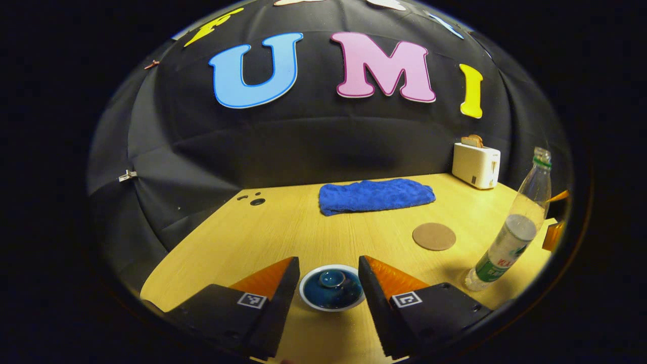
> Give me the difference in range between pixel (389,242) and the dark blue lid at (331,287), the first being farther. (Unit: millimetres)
Something like 134 mm.
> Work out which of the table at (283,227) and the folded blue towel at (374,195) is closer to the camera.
the table
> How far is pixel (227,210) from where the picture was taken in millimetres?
Roughly 480 mm.
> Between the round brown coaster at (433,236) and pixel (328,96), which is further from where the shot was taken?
Pixel (328,96), I'd say.
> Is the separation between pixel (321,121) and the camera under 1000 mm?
yes
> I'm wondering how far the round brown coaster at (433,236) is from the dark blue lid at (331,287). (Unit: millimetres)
Around 240 mm.
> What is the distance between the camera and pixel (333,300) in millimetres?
About 130 mm from the camera.
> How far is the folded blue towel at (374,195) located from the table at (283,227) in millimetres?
Close to 260 mm.
